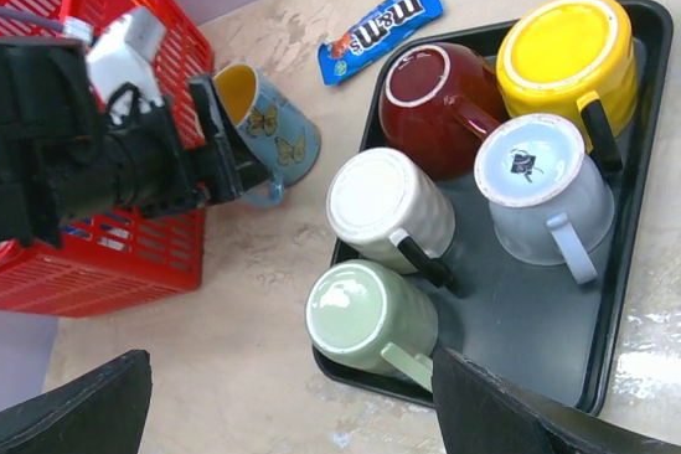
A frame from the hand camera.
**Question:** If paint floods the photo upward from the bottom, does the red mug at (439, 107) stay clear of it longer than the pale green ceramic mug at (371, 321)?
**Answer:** yes

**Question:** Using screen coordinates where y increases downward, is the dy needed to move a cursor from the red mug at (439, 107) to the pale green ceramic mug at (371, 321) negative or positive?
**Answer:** positive

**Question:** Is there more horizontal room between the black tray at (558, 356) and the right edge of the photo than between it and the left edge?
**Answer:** no

